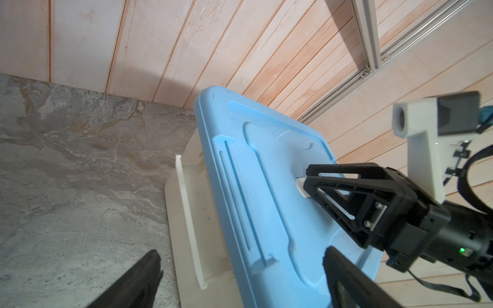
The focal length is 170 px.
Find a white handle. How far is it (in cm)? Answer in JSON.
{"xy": [302, 188], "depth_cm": 20.8}
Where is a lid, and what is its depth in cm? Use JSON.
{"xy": [266, 186], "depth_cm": 16.6}
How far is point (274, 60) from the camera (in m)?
0.421
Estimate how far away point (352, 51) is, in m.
0.537
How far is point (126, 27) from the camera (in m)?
0.239
